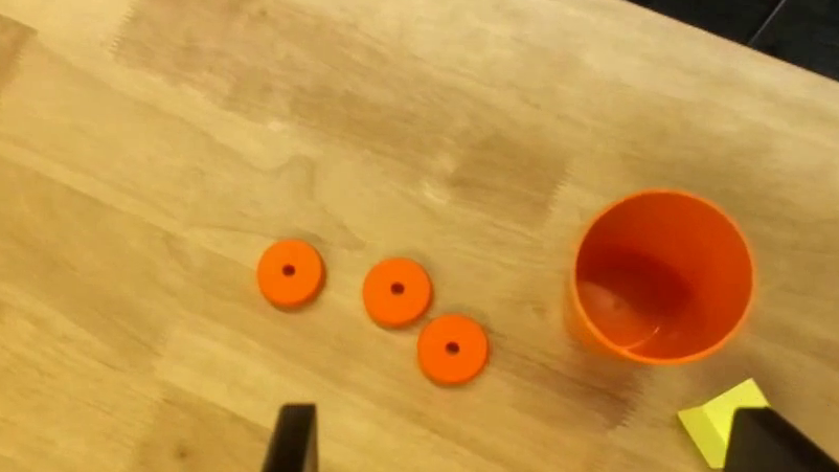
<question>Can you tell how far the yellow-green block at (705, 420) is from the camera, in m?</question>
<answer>0.38</answer>
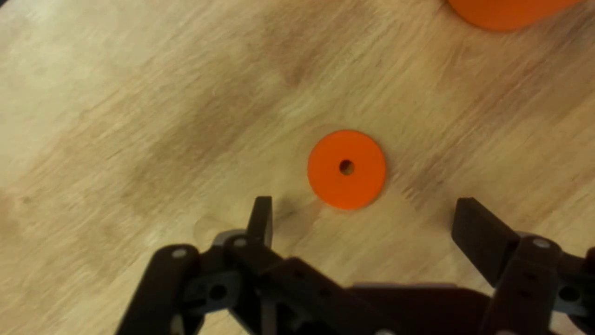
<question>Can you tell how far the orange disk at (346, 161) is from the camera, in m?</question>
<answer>0.16</answer>
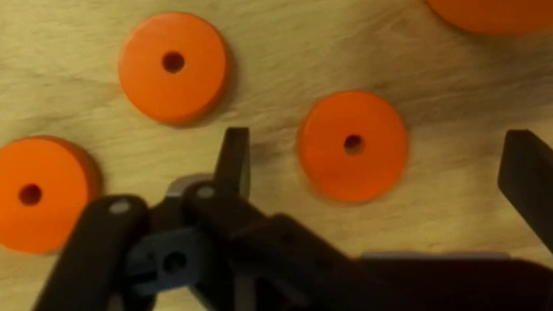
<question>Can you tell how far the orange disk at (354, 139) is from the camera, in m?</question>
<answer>0.17</answer>
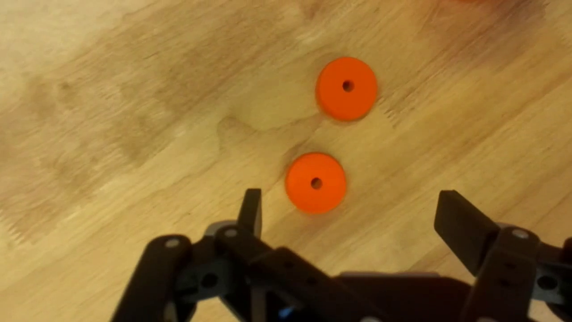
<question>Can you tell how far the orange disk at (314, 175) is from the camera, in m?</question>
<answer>0.19</answer>
